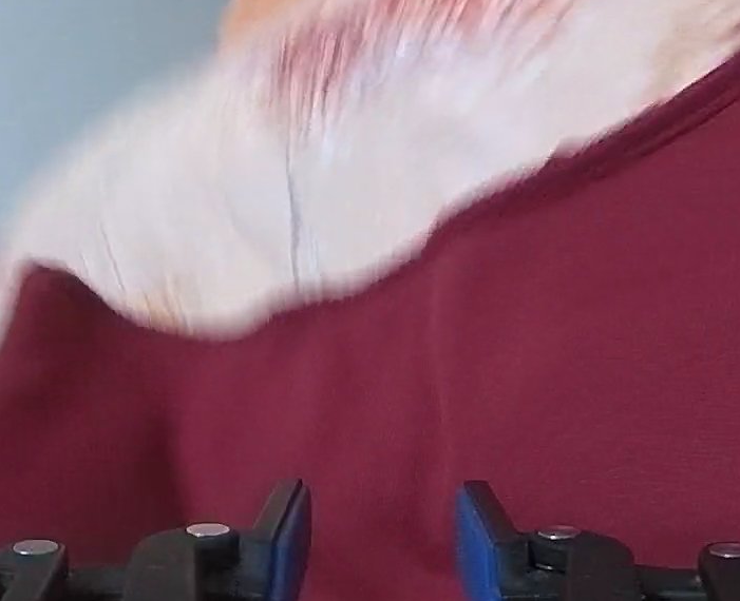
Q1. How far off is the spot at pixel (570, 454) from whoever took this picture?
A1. 19.0 cm.

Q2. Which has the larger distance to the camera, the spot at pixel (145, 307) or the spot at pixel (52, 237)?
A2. The spot at pixel (52, 237).

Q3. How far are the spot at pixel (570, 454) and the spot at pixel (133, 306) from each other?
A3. 29.4 cm.

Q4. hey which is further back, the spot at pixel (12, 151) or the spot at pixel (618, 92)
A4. The spot at pixel (12, 151).

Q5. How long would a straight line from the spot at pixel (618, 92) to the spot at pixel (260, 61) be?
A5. 22.2 cm.

